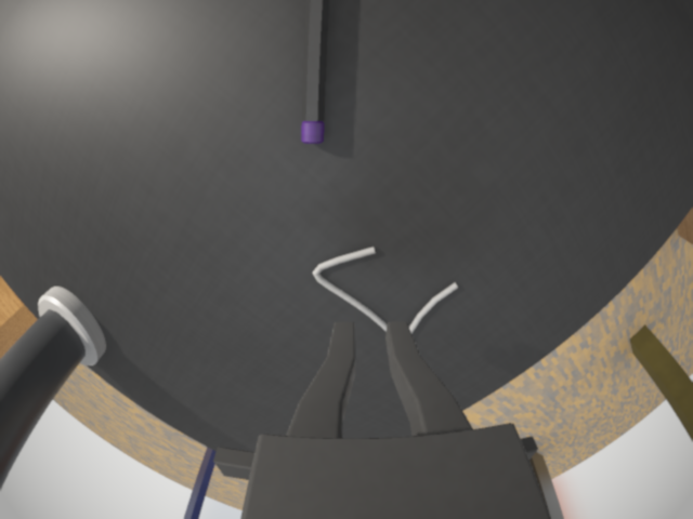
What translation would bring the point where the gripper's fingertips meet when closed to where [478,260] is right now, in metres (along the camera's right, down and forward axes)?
(0.070, -0.032, 0.043)

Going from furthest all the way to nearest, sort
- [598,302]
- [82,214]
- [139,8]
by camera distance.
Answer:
1. [598,302]
2. [82,214]
3. [139,8]

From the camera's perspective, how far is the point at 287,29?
0.119m

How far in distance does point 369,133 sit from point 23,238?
13.31 inches

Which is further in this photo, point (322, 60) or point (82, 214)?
point (82, 214)

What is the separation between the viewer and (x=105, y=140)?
0.468 feet

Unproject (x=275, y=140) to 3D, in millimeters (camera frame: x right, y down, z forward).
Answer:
(-37, -62, 146)

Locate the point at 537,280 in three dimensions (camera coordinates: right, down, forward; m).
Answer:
(0.131, 0.014, 0.180)

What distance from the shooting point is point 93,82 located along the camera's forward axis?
124 millimetres

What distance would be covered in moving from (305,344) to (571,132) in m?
0.224

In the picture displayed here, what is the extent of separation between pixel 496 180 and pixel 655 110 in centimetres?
15.1

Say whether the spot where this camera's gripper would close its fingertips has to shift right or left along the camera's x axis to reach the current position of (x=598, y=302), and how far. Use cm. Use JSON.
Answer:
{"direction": "right", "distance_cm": 19.6}

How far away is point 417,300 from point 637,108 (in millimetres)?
208

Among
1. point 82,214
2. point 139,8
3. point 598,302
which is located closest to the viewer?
point 139,8

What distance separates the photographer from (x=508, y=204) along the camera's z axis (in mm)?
157

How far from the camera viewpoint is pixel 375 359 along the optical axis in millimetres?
216

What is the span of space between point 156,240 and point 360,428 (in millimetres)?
242

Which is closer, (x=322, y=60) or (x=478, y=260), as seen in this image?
(x=322, y=60)

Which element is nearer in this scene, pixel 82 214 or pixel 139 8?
pixel 139 8

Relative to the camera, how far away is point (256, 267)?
18.2 centimetres

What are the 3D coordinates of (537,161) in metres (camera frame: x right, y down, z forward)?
(0.109, -0.056, 0.144)

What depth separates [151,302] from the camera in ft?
0.659

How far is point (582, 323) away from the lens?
0.198 meters

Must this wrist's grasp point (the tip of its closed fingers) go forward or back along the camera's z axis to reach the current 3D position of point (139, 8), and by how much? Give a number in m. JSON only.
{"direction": "back", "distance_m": 0.027}

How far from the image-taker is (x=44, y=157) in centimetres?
14.4

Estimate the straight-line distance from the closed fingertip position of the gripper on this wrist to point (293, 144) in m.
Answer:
0.100

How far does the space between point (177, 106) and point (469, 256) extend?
19.2 centimetres
